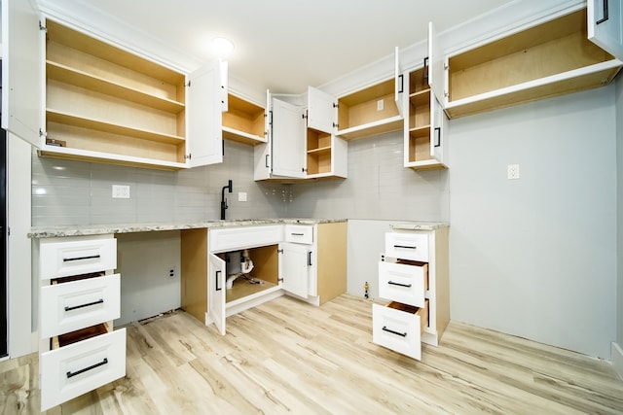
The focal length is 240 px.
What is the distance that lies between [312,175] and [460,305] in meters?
1.91

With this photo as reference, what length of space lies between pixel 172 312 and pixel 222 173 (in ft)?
4.76

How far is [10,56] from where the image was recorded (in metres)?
1.11

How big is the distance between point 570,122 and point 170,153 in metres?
3.15

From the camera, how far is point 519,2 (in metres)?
1.66

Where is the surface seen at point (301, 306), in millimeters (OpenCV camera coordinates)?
(-102, 995, 2412)

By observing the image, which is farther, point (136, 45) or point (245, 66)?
point (245, 66)

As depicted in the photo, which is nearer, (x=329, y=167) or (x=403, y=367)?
(x=403, y=367)

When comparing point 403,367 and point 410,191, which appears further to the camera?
point 410,191

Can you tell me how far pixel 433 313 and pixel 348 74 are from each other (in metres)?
2.37

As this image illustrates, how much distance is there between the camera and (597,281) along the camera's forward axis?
156 centimetres

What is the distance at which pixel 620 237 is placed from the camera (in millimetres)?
1461

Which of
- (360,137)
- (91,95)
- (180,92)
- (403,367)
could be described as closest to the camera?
(403,367)

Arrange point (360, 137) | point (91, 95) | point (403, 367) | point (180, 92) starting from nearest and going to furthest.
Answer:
point (403, 367) < point (91, 95) < point (180, 92) < point (360, 137)

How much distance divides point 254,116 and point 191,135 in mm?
948

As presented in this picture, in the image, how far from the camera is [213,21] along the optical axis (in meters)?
1.82

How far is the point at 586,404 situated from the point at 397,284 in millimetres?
1002

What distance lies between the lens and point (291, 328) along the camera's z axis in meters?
1.98

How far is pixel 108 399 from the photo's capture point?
4.05ft

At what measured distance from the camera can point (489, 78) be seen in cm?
193

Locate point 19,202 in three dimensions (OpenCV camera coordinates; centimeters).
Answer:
(-191, -3, 158)

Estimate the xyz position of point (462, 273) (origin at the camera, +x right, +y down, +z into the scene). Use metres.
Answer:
(1.28, 0.56, 2.04)

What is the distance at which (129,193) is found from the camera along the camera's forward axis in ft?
6.63
